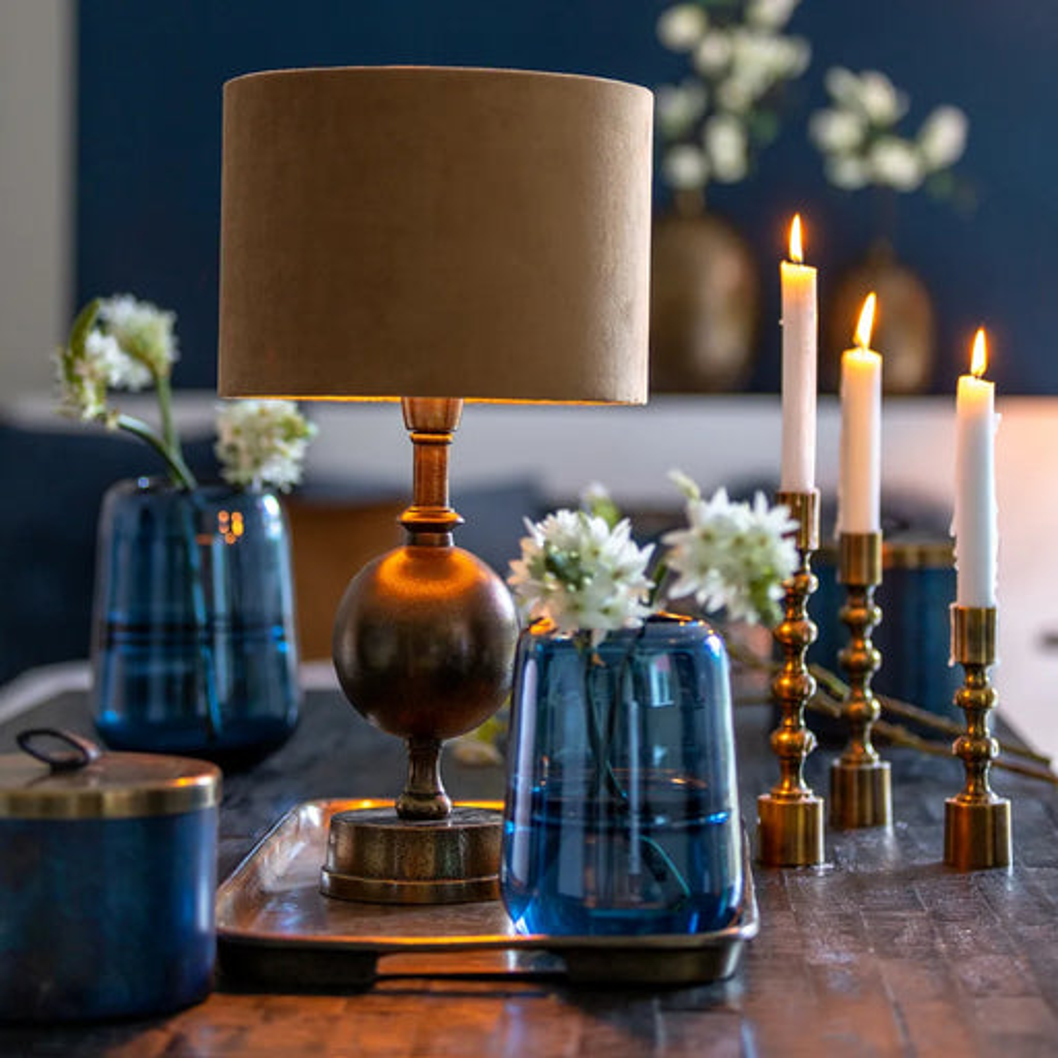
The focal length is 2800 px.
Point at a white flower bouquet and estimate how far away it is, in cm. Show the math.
Position in the image: (691, 563)
Edge pixels: (509, 579), (794, 550)
Apparent span = √((794 − 509)² + (579 − 550)²) = 286 px
Physical span ≈ 15.1 cm
Distance from the camera = focal length × physical span / apparent span = 2800 × 15.1 / 286 = 147.8 cm
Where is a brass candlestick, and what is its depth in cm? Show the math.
Position in the image: (794, 693)
Edge pixels: (786, 862), (802, 494)
Apparent span = √((802 − 786)² + (862 − 494)²) = 368 px
Physical span ≈ 24.0 cm
Distance from the camera = focal length × physical span / apparent span = 2800 × 24.0 / 368 = 182.6 cm
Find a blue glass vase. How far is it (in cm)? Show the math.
Position in the image: (620, 782)
Edge pixels: (616, 930), (625, 633)
Apparent span = √((625 − 616)² + (930 − 633)²) = 297 px
Physical span ≈ 16.0 cm
Distance from the camera = focal length × physical span / apparent span = 2800 × 16.0 / 297 = 150.8 cm
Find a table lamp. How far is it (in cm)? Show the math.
Position in the image: (430, 323)
Edge pixels: (412, 899), (443, 69)
Apparent span = √((443 − 412)² + (899 − 69)²) = 831 px
Physical span ≈ 47.4 cm
Distance from the camera = focal length × physical span / apparent span = 2800 × 47.4 / 831 = 159.7 cm
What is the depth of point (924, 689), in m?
2.31
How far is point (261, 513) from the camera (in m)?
2.12
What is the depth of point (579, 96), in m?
1.60
